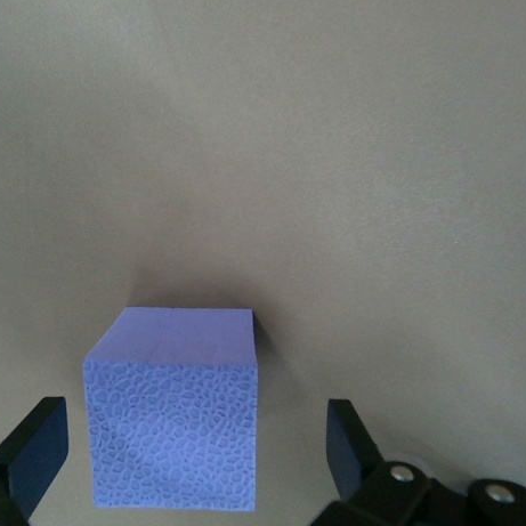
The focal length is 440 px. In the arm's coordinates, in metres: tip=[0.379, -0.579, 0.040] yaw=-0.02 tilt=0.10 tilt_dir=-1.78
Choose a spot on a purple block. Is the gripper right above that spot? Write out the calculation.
Purple block: at (171, 372)
Spot straight below the gripper: (197, 424)
Gap right in the image ≈ -0.006 m
Gap up in the image ≈ 0.030 m
Image right, in the arm's axes = (cos(yaw), sin(yaw)) = (cos(-0.02), sin(-0.02)) = (1.000, -0.020)
Image up, in the arm's axes = (-sin(yaw), cos(yaw)) = (0.020, 1.000)
Move = gap right × image right + gap up × image up = -0.006 × (1.000, -0.020) + 0.030 × (0.020, 1.000) = (-0.005, 0.030) m
Target = tip + move = (0.379, -0.579) + (-0.005, 0.030) = (0.374, -0.549) m
Distance to move = √((-0.005)² + 0.030²) = 0.030 m
Lined up (within 0.02 m)? 0.030 ≥ 0.02, so no
